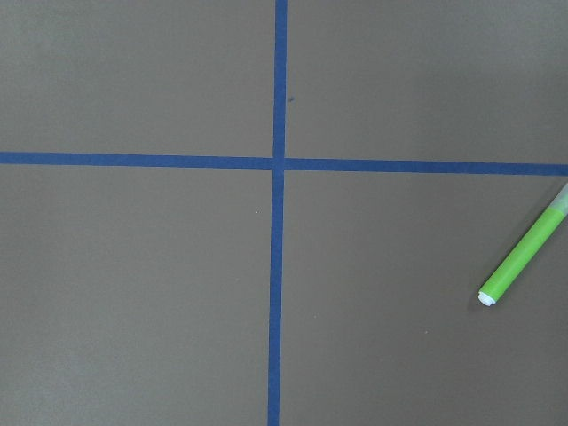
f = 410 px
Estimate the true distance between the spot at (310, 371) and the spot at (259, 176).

0.175 m

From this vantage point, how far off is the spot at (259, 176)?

0.355 m

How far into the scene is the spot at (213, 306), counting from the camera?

0.356 m

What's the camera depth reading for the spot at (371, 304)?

0.357 m

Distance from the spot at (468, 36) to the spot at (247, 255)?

0.268 m

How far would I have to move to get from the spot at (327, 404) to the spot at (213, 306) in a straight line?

0.131 m

